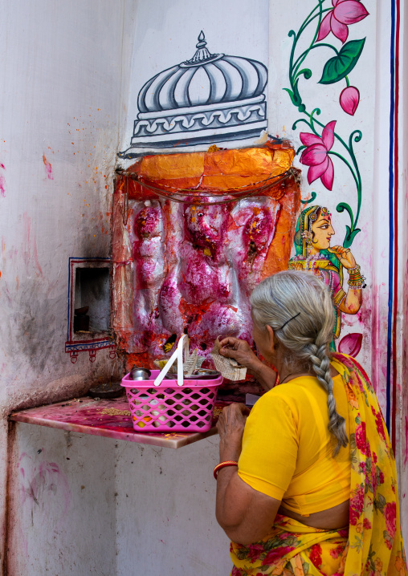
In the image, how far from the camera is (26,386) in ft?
6.39

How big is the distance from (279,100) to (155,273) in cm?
90

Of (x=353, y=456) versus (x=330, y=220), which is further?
(x=330, y=220)

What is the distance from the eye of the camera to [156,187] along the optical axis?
2.27 m

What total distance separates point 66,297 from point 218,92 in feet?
3.60

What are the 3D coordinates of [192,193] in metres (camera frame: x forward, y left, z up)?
(2.20, 0.05, 0.40)

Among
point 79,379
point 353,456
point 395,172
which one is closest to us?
point 353,456

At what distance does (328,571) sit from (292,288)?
2.17 ft

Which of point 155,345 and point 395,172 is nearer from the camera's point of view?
point 395,172

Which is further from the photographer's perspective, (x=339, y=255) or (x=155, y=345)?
(x=155, y=345)

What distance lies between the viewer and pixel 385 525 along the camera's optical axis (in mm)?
1265

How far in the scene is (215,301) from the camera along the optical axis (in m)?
2.19

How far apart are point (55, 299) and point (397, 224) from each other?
134 cm

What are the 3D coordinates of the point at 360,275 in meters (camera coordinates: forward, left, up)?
(1.88, -0.57, 0.05)

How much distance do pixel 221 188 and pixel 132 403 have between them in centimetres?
99

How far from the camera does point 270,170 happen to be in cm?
205

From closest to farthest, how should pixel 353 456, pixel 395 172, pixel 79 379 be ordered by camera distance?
1. pixel 353 456
2. pixel 395 172
3. pixel 79 379

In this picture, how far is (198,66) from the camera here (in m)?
2.29

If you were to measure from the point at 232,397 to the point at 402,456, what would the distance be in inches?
26.8

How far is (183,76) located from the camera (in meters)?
2.31

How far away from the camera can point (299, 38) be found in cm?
201

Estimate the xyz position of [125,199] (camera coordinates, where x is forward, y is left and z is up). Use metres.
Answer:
(2.36, 0.36, 0.41)

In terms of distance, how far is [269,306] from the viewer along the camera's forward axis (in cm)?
124
